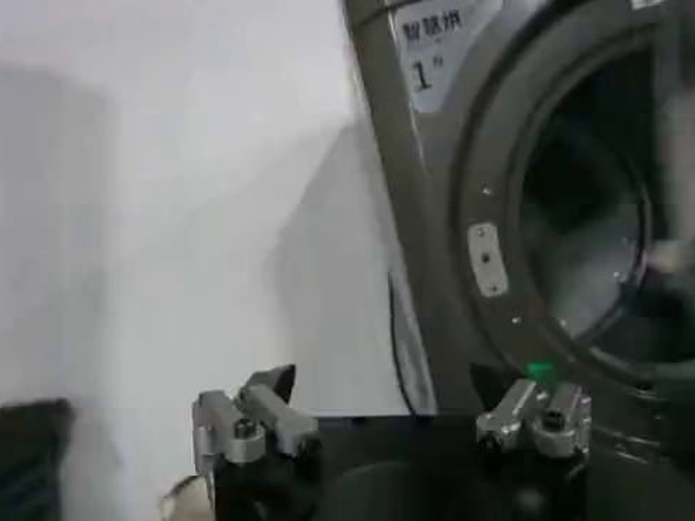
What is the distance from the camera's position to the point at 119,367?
132.4cm

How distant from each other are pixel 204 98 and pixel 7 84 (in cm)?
54.2

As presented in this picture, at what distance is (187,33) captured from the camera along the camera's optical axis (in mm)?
1344

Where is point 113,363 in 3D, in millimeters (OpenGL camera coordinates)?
(-650, -288, -1324)

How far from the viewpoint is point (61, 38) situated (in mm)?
1340

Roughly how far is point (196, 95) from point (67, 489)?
1161 mm

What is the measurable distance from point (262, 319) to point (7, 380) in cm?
72.1

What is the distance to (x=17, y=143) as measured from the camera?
1333mm

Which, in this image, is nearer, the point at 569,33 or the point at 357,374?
the point at 569,33

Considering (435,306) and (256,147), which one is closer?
(435,306)

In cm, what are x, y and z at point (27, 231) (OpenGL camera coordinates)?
(-88.7, 8.0, -132.8)

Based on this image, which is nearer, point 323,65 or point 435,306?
point 435,306

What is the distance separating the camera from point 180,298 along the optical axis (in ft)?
4.350

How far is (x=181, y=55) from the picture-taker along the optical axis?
134.0cm

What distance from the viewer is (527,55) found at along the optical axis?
0.521 m

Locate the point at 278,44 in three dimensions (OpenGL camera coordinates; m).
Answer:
(-0.196, 0.615, -1.346)

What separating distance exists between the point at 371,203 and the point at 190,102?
58.3 cm

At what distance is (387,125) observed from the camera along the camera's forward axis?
21.98 inches

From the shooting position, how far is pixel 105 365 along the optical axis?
4.343 feet

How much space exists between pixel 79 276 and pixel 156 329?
257mm

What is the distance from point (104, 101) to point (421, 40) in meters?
1.128
